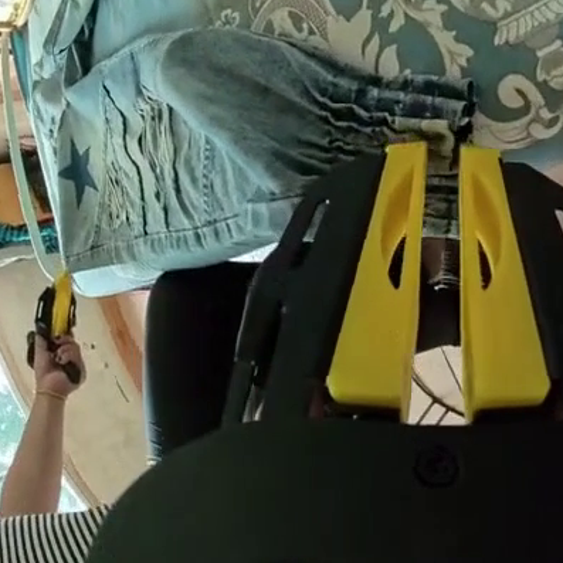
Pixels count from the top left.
What's the depth of the point at column 488, row 94 in this frame?
Roughly 6.3 in from the viewpoint.

Determine whether the point at column 362, row 322 is located at a distance greater than 1.2 in from the camera.
yes

Distance of the point at column 305, row 319 from the lens?
About 3.1 in.

I need the actual distance from the point at column 305, row 319 to the point at column 362, row 322, not the on-screen one.
About 0.4 in.

